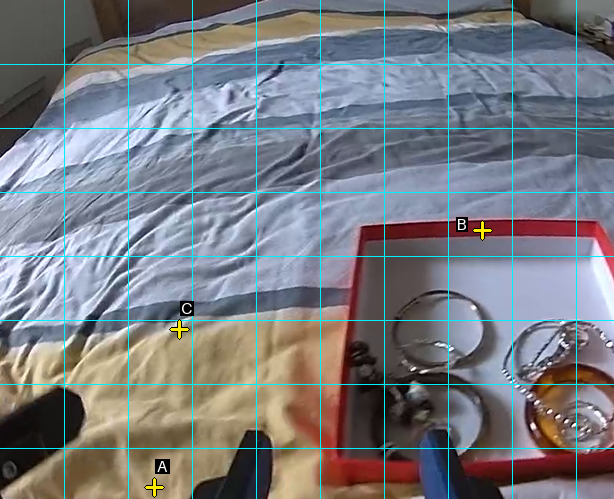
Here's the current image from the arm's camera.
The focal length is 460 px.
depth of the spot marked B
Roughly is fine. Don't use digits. thirty-five centimetres
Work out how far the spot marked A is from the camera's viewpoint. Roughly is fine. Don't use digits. twenty-five centimetres
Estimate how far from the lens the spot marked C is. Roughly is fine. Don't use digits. thirty-seven centimetres
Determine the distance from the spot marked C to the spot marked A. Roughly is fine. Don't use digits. fourteen centimetres
